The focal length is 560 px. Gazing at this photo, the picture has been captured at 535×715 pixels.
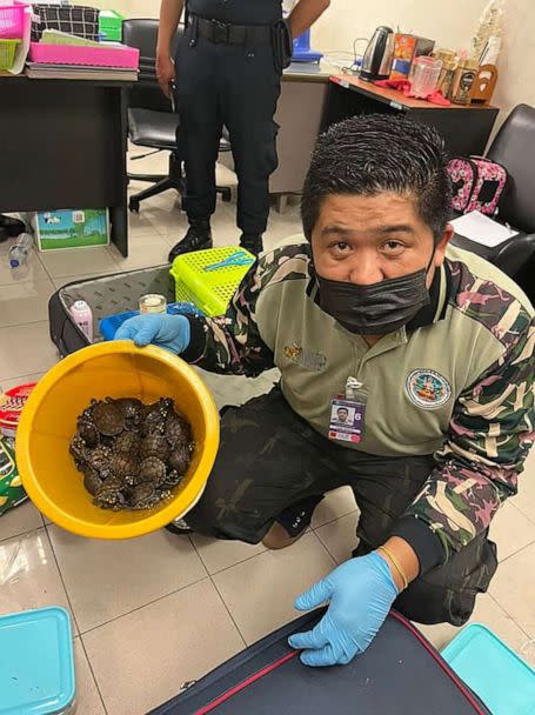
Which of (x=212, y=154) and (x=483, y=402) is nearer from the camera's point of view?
(x=483, y=402)

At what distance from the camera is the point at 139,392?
1.17 metres

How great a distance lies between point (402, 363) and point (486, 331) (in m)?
0.16

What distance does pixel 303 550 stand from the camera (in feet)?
4.73

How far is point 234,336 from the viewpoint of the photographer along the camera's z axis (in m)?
1.22

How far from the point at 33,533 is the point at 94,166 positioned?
1634 millimetres

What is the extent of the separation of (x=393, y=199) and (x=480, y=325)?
29cm

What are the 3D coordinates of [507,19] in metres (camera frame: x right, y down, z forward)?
(1.17, -1.64, 2.72)

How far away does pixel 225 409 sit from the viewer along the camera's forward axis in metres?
1.37

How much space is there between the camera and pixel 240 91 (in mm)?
2119

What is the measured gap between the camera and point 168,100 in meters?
3.04

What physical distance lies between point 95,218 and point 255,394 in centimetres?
133

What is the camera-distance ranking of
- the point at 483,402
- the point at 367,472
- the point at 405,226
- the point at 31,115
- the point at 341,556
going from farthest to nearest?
the point at 31,115 > the point at 341,556 > the point at 367,472 > the point at 483,402 > the point at 405,226

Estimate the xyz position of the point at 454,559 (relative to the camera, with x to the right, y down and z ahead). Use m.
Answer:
(0.34, 0.37, 1.02)

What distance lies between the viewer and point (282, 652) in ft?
2.95

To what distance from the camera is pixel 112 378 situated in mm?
1111

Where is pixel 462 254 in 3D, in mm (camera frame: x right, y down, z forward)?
(366, -193, 1049)

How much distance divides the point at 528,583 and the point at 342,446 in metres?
0.69

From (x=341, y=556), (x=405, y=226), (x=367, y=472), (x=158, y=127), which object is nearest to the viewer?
(x=405, y=226)

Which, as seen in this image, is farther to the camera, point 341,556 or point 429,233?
point 341,556

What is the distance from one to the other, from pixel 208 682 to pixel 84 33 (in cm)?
216

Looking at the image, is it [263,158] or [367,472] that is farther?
[263,158]

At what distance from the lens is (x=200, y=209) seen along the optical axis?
8.20 ft
